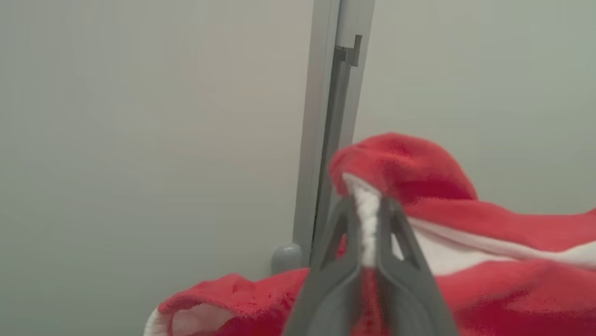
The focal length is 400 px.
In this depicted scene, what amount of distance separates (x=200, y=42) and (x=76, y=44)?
0.09 meters

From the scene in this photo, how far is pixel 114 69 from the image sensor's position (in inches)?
14.34

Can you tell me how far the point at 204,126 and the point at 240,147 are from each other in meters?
0.04

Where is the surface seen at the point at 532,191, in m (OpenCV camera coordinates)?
(0.415, 0.040, 0.649)

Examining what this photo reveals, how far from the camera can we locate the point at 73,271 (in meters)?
0.42

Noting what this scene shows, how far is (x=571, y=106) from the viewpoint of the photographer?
0.60 m

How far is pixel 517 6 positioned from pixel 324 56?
282 millimetres

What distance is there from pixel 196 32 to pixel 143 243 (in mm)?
213

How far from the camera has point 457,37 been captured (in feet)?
1.57

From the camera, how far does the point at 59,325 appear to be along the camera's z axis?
0.43m

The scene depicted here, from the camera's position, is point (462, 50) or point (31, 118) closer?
point (31, 118)

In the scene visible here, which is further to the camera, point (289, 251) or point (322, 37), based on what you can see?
point (289, 251)

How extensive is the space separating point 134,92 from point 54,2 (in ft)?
0.28

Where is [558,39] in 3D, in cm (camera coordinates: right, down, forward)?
(38.4, -19.3, 53.5)

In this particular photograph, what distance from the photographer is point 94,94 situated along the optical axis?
0.37 m

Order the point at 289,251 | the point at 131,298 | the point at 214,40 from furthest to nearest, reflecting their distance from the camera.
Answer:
the point at 289,251 → the point at 131,298 → the point at 214,40

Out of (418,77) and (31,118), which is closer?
(31,118)

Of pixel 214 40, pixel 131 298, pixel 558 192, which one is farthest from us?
pixel 558 192

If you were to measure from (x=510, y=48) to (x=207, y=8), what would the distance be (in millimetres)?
395

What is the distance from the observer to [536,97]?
0.56m

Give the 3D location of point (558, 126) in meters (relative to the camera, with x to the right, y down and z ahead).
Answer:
(0.437, -0.071, 0.607)

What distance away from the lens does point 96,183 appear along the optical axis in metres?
0.39

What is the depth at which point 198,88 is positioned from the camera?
1.292 feet
